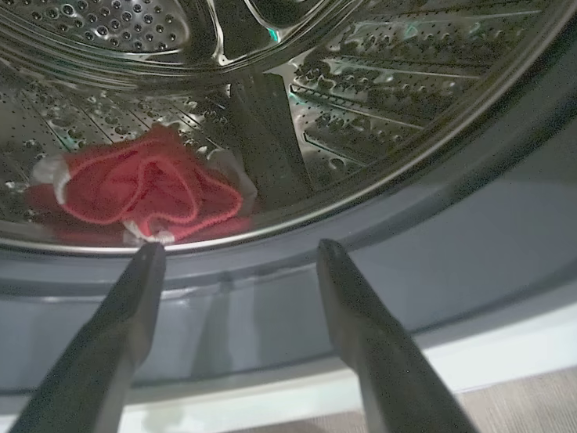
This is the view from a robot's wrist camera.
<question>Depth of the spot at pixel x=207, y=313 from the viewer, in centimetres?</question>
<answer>Around 20.5 centimetres</answer>
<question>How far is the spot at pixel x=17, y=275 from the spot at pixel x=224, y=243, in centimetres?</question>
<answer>Around 12.7 centimetres</answer>
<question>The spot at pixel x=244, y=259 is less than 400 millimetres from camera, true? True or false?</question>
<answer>True</answer>
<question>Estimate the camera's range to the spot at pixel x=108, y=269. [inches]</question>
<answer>Around 8.8 inches</answer>
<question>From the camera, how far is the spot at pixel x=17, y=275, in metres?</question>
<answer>Around 0.213 metres</answer>
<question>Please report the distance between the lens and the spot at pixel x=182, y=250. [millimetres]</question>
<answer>Around 217 millimetres</answer>
